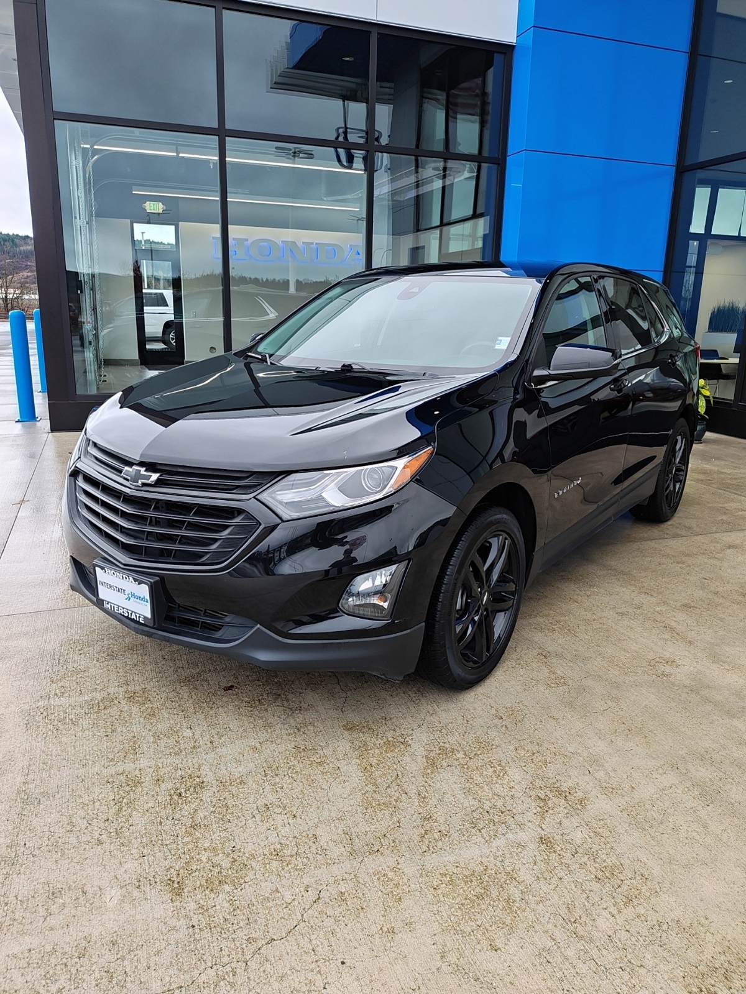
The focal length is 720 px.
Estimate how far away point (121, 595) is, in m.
2.415
